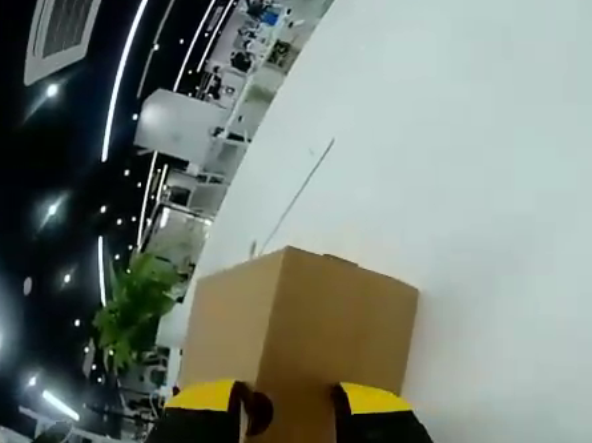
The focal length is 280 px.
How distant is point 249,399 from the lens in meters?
0.10

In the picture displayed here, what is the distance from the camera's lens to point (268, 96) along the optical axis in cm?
334.8

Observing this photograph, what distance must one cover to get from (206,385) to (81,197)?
5058 millimetres

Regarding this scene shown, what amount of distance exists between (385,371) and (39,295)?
16.366 ft

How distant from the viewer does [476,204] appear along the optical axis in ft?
0.45

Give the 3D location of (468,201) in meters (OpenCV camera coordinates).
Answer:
(0.103, -0.015, 0.144)

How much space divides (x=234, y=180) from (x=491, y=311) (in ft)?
3.14

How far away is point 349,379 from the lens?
0.12 metres

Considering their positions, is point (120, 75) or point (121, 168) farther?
point (121, 168)

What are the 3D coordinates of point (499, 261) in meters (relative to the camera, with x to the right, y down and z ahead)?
(0.104, 0.016, 0.114)

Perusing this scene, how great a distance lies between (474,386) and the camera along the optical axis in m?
0.10

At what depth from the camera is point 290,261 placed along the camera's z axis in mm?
119

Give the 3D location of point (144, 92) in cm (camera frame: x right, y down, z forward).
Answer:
(-303.8, -279.6, 475.7)

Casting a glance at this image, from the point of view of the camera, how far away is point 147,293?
691mm

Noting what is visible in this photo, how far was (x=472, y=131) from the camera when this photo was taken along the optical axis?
152 millimetres

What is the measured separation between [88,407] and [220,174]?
297.8cm

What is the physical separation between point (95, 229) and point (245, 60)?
4481 millimetres

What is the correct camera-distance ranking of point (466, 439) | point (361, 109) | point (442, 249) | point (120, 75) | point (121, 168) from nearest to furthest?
point (466, 439)
point (442, 249)
point (361, 109)
point (120, 75)
point (121, 168)

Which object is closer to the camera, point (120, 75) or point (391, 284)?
point (391, 284)

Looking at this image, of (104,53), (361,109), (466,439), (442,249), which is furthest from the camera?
(104,53)

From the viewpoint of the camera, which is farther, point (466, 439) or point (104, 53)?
point (104, 53)

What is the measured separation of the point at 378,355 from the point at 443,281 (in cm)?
5.7

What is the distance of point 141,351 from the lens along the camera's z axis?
2.166ft
